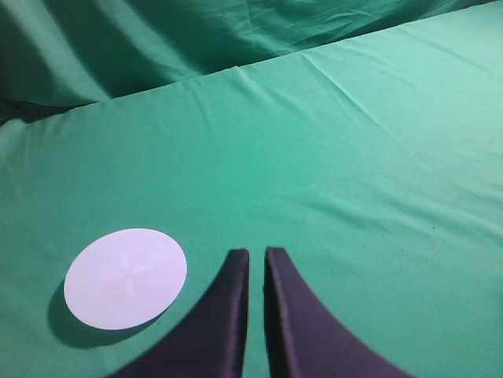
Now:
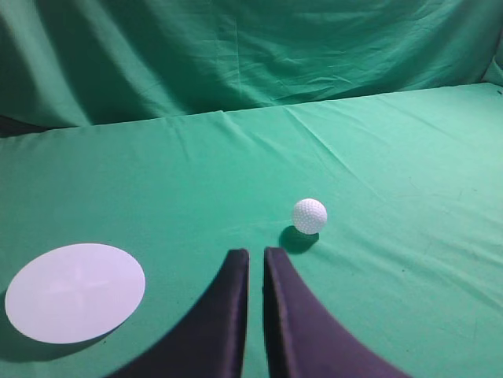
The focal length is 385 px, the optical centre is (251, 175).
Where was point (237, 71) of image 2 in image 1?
[248, 20]
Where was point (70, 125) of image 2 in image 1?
[90, 102]
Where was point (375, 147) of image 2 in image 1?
[400, 91]
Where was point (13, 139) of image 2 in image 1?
[39, 123]
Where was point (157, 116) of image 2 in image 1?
[173, 80]
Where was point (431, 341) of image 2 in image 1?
[463, 299]
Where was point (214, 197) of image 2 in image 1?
[240, 166]
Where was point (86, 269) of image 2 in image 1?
[131, 255]
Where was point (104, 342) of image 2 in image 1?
[158, 323]
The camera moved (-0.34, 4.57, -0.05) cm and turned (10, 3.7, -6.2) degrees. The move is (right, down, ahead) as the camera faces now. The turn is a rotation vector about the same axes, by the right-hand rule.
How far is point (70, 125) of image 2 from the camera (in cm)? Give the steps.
Same point in image 1: (90, 102)
Lens distortion: small
Without the rotation = (90, 102) rotated by (-10, -3.7, 6.2) degrees = (69, 151)
Parallax in y = 151 - 125 = 26 px
Pixels from centre = 151 - 175 = -24 px
Depth = (focal length × move down - pixels from centre × move ahead) / parallax = (385 × 4.57 - (-24) × (-0.05)) / 26 = (1759.45 - 1.2) / 26 = 1758.25 / 26 = 67.6 cm
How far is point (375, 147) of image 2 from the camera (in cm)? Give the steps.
Same point in image 1: (400, 91)
Lens distortion: small
Without the rotation = (400, 91) rotated by (-10, -3.7, 6.2) degrees = (374, 175)
Parallax in y = 175 - 147 = 28 px
Pixels from centre = 175 - 175 = 0 px
Depth = (focal length × move down - pixels from centre × move ahead) / parallax = (385 × 4.57 - 0 × (-0.05)) / 28 = (1759.45 - 0) / 28 = 1759.45 / 28 = 62.8 cm
